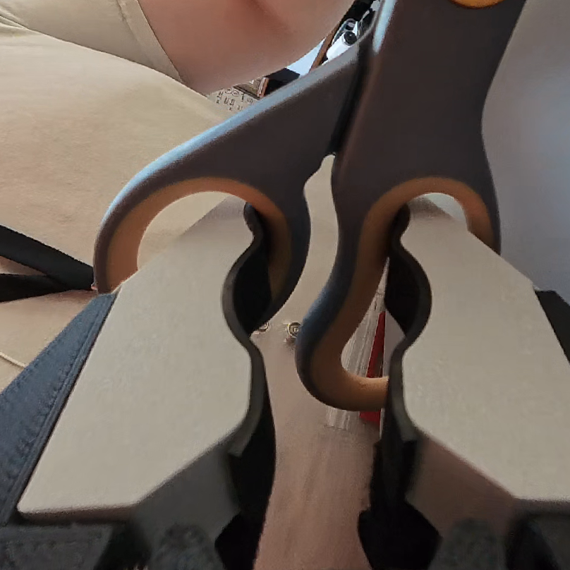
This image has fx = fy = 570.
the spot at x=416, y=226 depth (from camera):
4.3 inches
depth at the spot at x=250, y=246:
4.2 inches
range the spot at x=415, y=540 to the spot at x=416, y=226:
5.3 inches
